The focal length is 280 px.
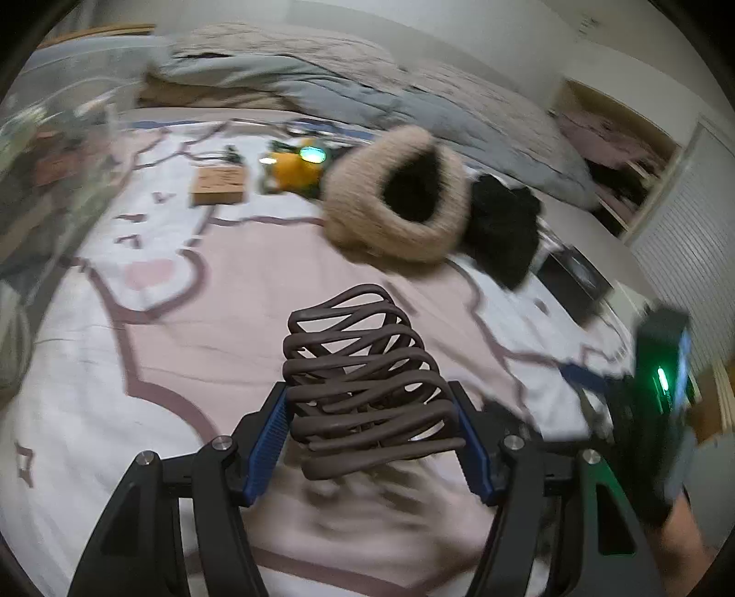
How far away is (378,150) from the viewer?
0.214 meters

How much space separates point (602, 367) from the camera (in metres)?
0.248

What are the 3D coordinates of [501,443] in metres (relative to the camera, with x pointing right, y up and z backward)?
(0.041, -0.039, -0.071)

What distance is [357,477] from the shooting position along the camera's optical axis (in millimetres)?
126

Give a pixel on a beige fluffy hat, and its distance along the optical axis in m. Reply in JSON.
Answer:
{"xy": [399, 193], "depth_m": 0.227}

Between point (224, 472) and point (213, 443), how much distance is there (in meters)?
0.011

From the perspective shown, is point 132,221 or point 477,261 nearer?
point 132,221

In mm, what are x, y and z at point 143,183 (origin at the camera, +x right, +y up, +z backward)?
(-280, 167, -245)

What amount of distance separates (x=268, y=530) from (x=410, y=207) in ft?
0.821

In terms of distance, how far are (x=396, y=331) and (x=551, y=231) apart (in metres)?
0.487

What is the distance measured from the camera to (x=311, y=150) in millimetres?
262

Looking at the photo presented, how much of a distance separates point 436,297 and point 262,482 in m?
0.203

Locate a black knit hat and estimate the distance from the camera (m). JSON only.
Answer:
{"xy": [503, 230], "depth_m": 0.272}

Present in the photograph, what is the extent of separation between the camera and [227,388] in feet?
0.453

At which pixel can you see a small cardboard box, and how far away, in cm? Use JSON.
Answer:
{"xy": [217, 185], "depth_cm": 24.8}

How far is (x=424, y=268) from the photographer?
261mm

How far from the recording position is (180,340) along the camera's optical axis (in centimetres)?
14.7

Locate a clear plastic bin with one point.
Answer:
[50, 152]

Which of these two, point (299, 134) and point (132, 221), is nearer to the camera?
point (132, 221)

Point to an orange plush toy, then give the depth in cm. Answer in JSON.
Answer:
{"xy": [293, 170], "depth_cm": 27.4}

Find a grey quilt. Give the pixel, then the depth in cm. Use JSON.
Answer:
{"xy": [367, 92], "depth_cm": 57.2}

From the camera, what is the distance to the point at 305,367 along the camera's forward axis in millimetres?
112

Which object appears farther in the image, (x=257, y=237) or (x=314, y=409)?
(x=257, y=237)
